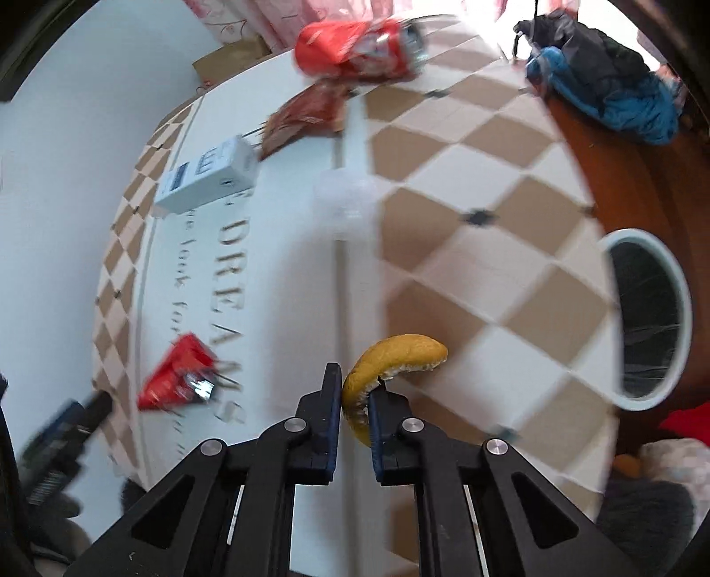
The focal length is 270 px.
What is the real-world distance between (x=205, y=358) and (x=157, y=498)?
136mm

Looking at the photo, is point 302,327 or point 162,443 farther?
point 162,443

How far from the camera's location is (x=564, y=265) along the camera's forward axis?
0.117m

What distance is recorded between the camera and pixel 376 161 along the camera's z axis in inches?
6.48

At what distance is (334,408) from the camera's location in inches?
3.61

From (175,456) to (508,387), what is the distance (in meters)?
0.254

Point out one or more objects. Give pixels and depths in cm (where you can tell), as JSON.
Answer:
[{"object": "white-rimmed bin", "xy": [646, 322]}, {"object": "white box", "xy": [209, 178], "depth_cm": 17.3}, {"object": "red can", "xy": [360, 45]}, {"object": "checkered tablecloth", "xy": [488, 169], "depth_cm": 14.0}, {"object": "curved yellow peel", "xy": [400, 355], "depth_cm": 10.1}, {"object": "clear plastic cup", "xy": [346, 200]}]

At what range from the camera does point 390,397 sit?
0.097 metres

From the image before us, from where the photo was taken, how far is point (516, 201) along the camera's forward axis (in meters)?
0.132

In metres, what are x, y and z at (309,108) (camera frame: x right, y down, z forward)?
(-0.033, -0.146, 0.167)

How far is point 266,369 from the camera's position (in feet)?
0.524

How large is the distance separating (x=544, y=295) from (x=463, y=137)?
114mm

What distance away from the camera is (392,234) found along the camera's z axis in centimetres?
15.2

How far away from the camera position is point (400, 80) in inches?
6.95

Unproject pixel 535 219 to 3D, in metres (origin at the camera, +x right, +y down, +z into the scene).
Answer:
(0.104, -0.047, 0.127)

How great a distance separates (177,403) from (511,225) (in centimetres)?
23.7

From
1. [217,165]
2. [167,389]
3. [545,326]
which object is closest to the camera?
[545,326]

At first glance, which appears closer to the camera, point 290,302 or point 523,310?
point 523,310
